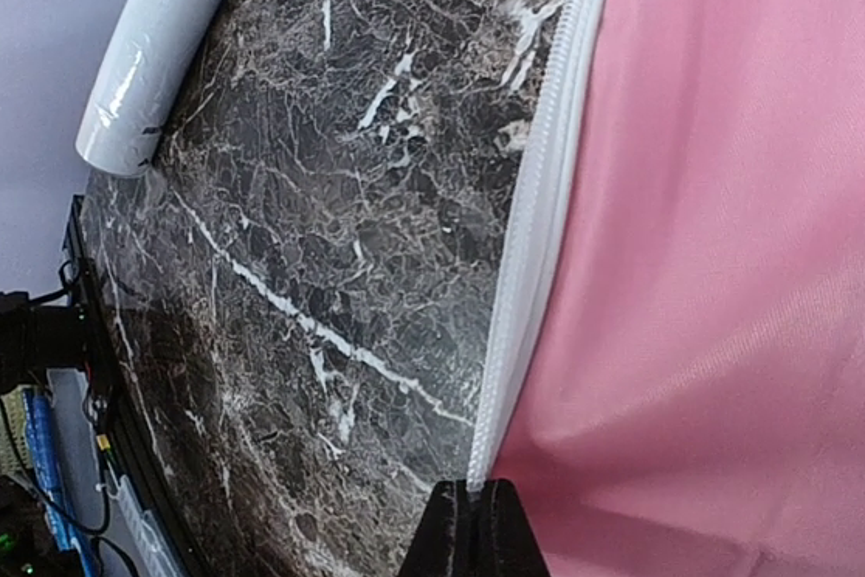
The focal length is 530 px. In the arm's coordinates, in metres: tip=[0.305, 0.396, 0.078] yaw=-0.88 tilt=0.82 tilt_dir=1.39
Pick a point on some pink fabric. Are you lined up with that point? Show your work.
Pink fabric: at (749, 418)
Going straight down, the gripper lands at: (592, 437)
Gap right in the picture ≈ 0.045 m
Gap up in the picture ≈ 0.007 m
Picture right, in the arm's axes = (cos(yaw), sin(yaw)) = (cos(-0.88), sin(-0.88)) = (0.637, -0.771)
Picture up, in the arm's axes = (-sin(yaw), cos(yaw)) = (0.771, 0.637)
Move = gap right × picture right + gap up × picture up = 0.045 × (0.637, -0.771) + 0.007 × (0.771, 0.637) = (0.034, -0.030) m
New position = tip + move = (0.305, 0.396) + (0.034, -0.030) = (0.339, 0.366) m
Distance to move = √(0.034² + (-0.030)²) = 0.045 m
Lined up (within 0.02 m)? 0.045 ≥ 0.02, so no
